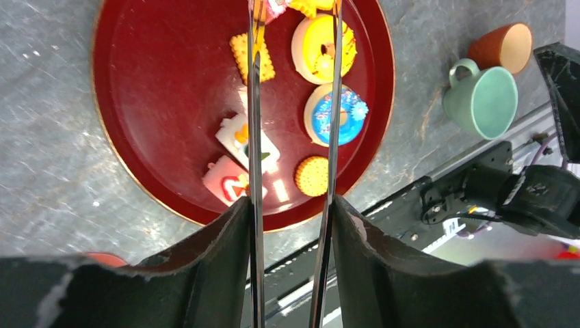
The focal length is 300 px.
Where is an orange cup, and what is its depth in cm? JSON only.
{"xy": [503, 46], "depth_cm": 36.5}
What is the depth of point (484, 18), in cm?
41.5
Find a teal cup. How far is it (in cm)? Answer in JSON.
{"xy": [482, 99], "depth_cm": 38.9}
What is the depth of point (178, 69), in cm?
27.1
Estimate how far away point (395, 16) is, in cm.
35.5
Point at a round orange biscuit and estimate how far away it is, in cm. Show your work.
Location: (312, 175)
Opposite edges: (311, 156), (311, 196)
Size in the image = 196 - 156 = 40 px
Actual size: about 4.7 cm
Depth = focal length * actual size / size in the image = 300 * 4.7 / 40 = 35.2 cm
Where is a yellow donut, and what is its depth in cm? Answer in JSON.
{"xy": [325, 48], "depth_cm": 29.8}
